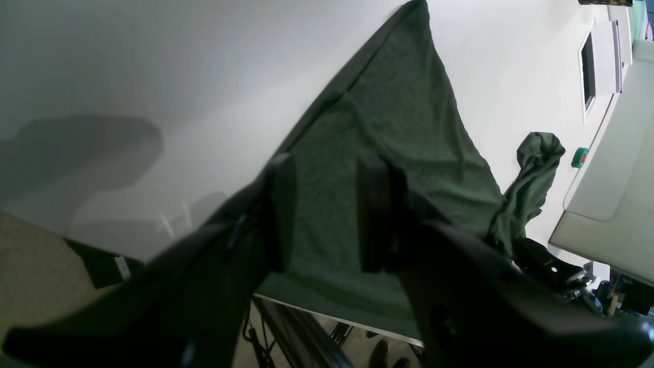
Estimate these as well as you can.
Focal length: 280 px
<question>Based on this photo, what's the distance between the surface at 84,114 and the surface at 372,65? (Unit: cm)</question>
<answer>Approximately 21.3cm.</answer>
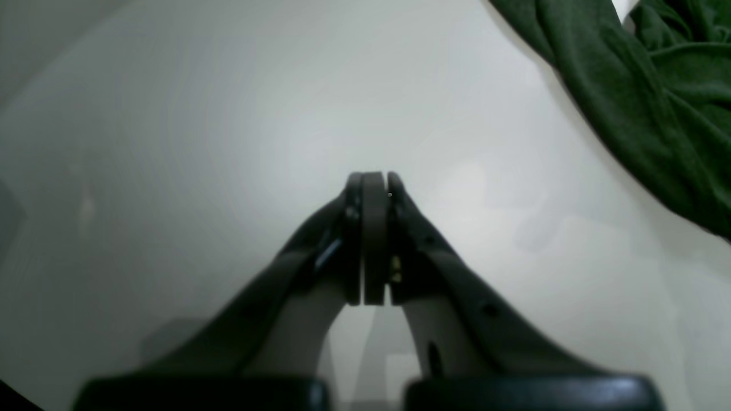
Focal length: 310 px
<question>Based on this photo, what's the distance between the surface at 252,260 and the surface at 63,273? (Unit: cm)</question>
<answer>Approximately 10.4cm.</answer>
